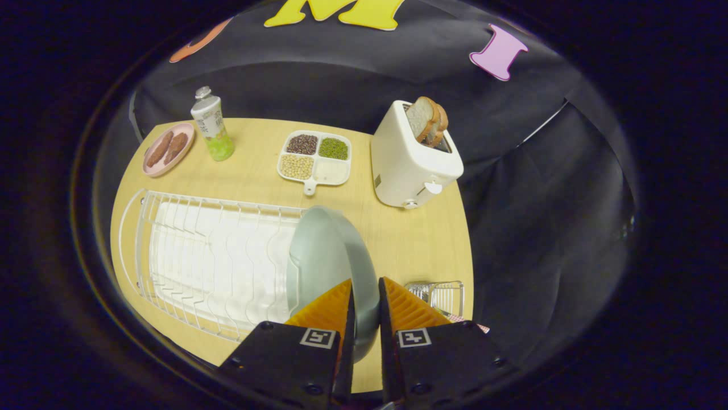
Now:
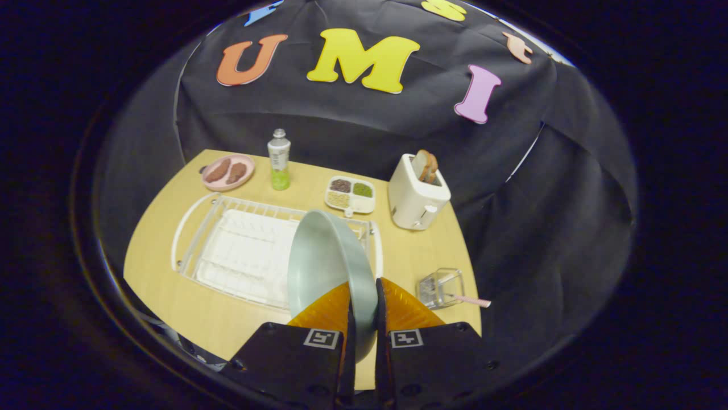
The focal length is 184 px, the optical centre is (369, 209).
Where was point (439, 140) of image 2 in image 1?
[445, 89]
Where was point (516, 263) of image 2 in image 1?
[515, 246]
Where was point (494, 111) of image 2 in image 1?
[516, 73]
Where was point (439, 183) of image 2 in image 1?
[447, 148]
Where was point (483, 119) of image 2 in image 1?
[505, 77]
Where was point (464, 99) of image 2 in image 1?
[483, 50]
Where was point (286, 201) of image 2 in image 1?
[227, 177]
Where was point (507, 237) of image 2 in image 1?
[510, 214]
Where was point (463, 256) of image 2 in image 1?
[462, 240]
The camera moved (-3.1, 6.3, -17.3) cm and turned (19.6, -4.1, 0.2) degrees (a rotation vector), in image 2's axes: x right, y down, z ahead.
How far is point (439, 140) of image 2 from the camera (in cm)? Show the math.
In image 1: (445, 89)
Lens distortion: too large to triangulate
Depth by eye ≈ 68.7 cm
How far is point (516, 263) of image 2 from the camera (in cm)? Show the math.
In image 1: (515, 246)
Lens distortion: too large to triangulate
Depth by eye ≈ 60.2 cm
